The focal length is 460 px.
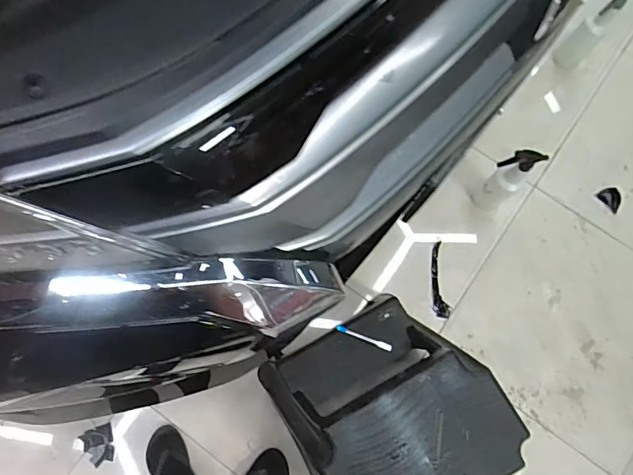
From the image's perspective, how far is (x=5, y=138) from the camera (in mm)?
296

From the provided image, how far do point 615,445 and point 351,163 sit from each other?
1.302m

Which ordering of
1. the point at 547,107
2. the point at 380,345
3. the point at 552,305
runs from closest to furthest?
the point at 380,345, the point at 552,305, the point at 547,107

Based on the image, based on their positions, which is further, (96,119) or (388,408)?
(388,408)

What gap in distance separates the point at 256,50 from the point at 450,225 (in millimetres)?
1191

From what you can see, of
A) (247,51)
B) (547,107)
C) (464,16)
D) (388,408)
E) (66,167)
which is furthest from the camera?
(547,107)

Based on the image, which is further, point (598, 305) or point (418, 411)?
point (598, 305)

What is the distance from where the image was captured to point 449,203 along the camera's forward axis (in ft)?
4.750

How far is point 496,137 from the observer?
161.4 centimetres

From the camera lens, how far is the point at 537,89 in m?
1.593

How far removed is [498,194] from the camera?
1421 millimetres

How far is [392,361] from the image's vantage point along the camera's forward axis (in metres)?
1.149

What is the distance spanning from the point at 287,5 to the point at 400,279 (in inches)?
44.89

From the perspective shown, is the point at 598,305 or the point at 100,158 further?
the point at 598,305

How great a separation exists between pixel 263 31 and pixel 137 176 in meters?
0.214

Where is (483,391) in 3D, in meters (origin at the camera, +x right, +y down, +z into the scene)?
(0.322, 0.302, 0.924)

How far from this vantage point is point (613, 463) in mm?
1310

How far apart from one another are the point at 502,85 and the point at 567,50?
1230 millimetres

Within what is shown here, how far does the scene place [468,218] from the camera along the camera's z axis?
1.453 metres

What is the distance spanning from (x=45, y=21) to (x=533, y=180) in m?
1.443

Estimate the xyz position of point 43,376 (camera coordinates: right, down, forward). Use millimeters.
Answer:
(-500, 254, 787)

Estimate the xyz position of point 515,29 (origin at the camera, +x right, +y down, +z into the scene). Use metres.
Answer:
(0.202, -0.213, 0.516)

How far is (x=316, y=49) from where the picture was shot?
373mm
